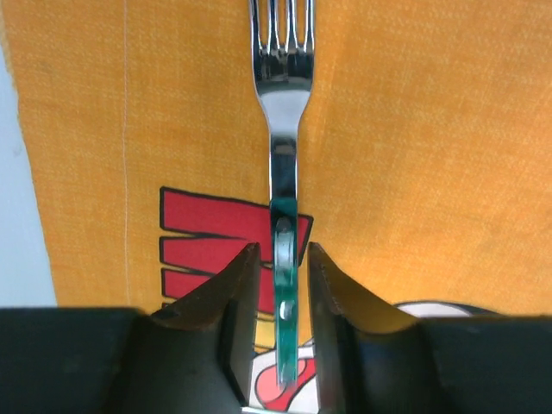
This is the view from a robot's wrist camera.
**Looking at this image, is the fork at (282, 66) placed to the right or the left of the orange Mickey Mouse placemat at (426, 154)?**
left

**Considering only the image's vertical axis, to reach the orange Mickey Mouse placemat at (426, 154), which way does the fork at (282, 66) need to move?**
down

